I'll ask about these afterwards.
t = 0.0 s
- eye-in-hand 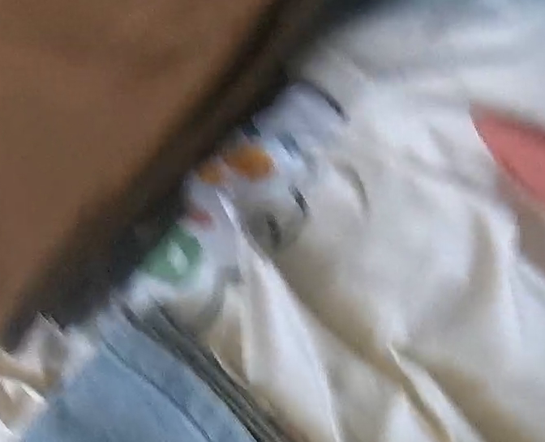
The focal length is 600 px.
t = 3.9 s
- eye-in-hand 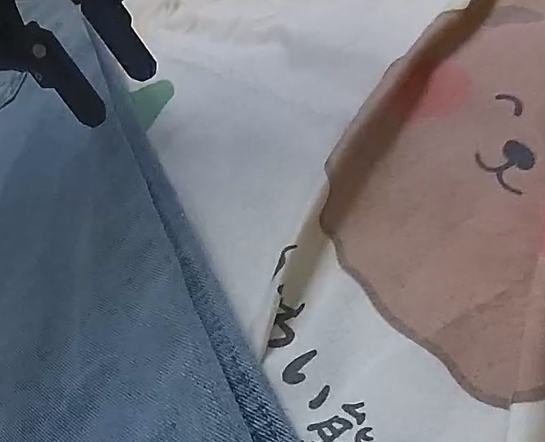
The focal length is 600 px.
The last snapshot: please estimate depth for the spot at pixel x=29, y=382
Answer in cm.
It's 23.0 cm away.
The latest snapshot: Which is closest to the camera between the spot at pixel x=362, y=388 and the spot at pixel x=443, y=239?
Closer: the spot at pixel x=362, y=388
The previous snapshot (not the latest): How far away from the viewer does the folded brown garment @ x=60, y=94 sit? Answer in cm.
That's 31.0 cm.
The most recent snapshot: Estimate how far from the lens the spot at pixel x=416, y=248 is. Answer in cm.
22.0 cm from the camera.
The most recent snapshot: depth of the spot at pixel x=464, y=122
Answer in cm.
Close to 25.5 cm.
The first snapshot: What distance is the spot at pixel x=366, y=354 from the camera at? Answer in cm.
Estimated at 23.1 cm.
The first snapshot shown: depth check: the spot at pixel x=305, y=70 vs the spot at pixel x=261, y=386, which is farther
The spot at pixel x=305, y=70 is further away.
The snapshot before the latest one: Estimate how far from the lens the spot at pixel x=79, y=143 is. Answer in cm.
It's roughly 29.7 cm from the lens.
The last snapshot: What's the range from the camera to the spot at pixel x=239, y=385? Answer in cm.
Maybe 19.4 cm.
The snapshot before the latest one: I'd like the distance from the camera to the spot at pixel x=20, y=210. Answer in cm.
Roughly 29.6 cm.
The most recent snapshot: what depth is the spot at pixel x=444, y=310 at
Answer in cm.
I'd say 19.9 cm.
